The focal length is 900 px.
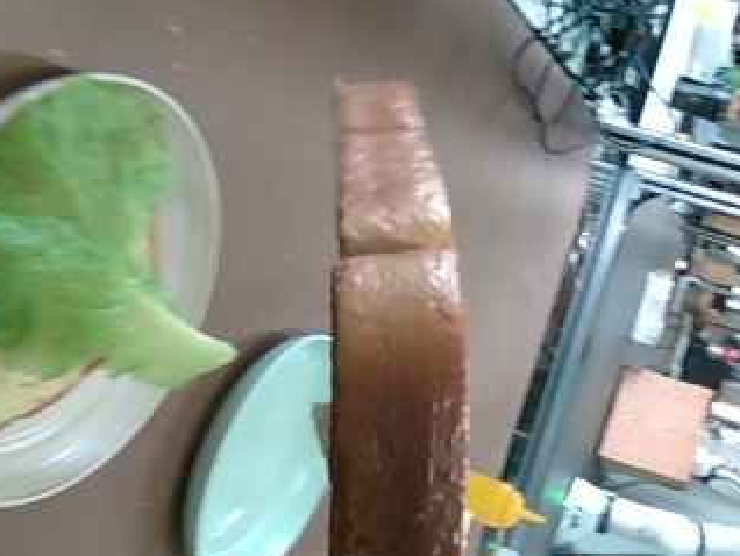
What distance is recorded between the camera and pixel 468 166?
0.953 meters

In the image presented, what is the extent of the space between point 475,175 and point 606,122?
0.649 metres

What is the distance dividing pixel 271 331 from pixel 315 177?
11.4cm

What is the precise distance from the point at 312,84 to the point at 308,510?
36.2 centimetres

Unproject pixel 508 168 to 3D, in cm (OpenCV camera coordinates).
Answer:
(17.1, -13.4, 110.1)

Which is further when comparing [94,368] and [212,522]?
[212,522]

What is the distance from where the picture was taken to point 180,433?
58.3 cm

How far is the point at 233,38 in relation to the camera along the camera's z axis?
1.680 feet

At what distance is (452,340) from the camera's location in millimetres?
115

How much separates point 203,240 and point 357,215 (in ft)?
1.235

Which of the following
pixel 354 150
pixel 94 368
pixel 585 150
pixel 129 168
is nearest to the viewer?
pixel 354 150

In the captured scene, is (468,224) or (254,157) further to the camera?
(468,224)

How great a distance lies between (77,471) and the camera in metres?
0.456

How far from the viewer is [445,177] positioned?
894 mm

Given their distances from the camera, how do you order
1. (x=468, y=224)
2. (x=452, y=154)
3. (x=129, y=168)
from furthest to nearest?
(x=468, y=224) → (x=452, y=154) → (x=129, y=168)

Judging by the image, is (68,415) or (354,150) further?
(68,415)

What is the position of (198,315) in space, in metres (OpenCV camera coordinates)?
(-0.093, 0.021, 0.509)

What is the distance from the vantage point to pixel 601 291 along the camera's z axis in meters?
2.287

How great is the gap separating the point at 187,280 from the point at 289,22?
0.175 meters

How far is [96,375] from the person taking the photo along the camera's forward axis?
473mm

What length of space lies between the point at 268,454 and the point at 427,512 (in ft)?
1.946

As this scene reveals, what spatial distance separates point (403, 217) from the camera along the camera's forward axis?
0.426ft

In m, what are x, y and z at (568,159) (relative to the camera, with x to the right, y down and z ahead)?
(0.311, -0.185, 1.390)
